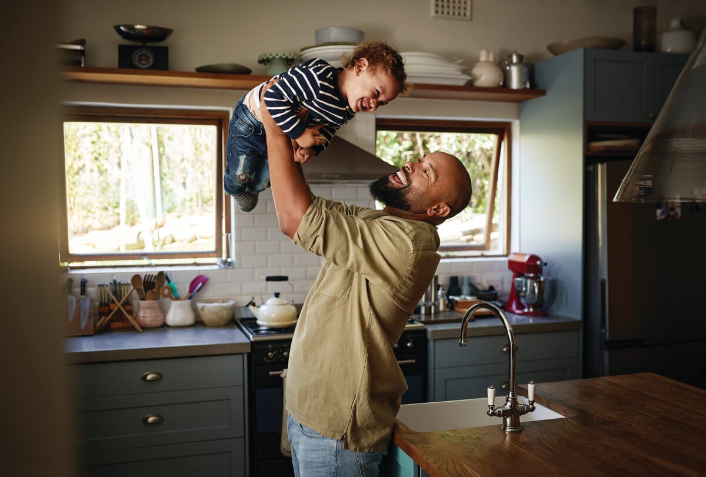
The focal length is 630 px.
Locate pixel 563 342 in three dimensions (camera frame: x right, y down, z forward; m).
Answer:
(1.34, 0.67, 4.05)

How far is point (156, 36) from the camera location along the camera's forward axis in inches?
145

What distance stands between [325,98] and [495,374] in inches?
103

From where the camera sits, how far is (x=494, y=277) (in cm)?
472

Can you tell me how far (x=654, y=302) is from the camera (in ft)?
13.4

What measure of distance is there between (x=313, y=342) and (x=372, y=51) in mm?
921

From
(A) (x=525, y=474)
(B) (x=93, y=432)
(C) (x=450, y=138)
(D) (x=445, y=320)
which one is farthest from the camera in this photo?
(C) (x=450, y=138)

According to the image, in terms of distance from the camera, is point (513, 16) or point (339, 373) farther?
point (513, 16)

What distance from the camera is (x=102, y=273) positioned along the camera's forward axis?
153 inches

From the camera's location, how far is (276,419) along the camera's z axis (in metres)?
3.41

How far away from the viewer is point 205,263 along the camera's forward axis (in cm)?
421

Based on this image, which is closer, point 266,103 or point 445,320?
point 266,103

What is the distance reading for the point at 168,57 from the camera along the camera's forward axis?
12.8ft

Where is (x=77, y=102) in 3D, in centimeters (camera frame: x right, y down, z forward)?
(-164, -81, 378)

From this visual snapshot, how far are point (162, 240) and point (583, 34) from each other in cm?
349

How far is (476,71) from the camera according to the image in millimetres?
4402

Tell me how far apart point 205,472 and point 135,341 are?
0.78 metres

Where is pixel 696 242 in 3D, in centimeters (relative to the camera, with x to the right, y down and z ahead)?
(228, 2, 420)

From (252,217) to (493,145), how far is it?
6.52ft

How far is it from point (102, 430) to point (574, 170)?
321 cm

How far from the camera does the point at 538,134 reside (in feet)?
14.8

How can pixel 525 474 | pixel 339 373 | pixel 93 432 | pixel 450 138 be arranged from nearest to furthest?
pixel 525 474, pixel 339 373, pixel 93 432, pixel 450 138

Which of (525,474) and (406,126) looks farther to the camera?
(406,126)
